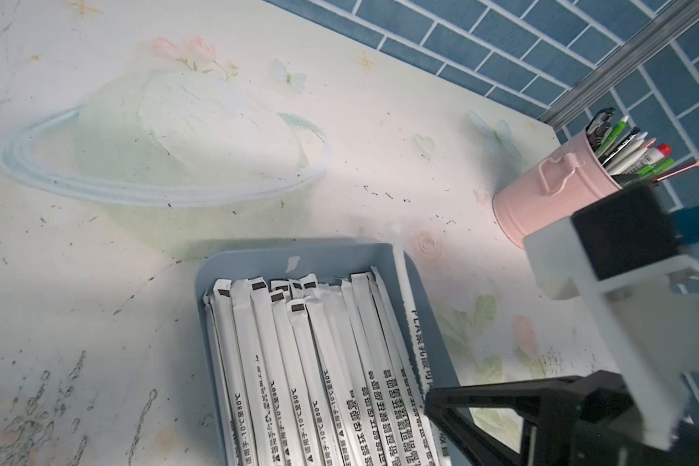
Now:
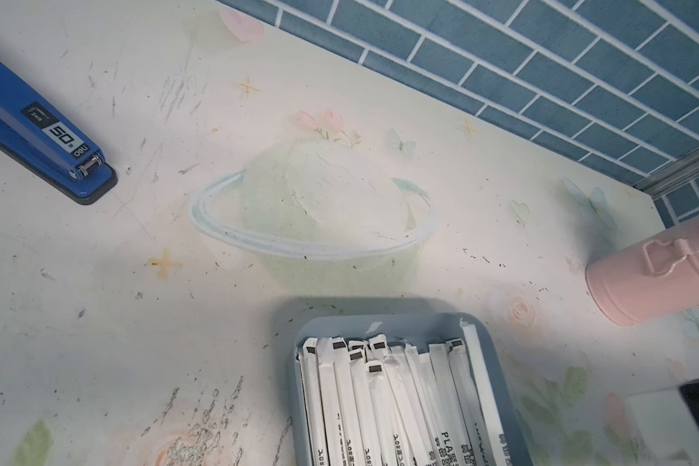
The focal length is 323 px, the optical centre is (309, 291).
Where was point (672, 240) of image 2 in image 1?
[562, 156]
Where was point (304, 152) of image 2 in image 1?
[165, 85]
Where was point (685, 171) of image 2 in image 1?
[579, 99]
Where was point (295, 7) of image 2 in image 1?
out of view
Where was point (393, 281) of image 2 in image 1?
[283, 224]
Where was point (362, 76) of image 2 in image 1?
[240, 2]
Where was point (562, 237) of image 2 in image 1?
[468, 169]
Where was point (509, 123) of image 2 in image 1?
[413, 57]
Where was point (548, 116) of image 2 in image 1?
[449, 47]
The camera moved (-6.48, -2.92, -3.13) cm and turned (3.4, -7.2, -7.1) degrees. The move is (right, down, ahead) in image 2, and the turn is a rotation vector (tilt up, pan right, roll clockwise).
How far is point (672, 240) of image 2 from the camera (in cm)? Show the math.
Same point in image 1: (562, 156)
Lens distortion: small, but non-square pixels can throw off triangulation
Depth by eye ~ 36.1 cm
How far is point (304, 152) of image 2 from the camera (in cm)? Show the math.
Same point in image 1: (165, 85)
Lens distortion: small, but non-square pixels can throw off triangulation
Depth by eye ~ 34.3 cm
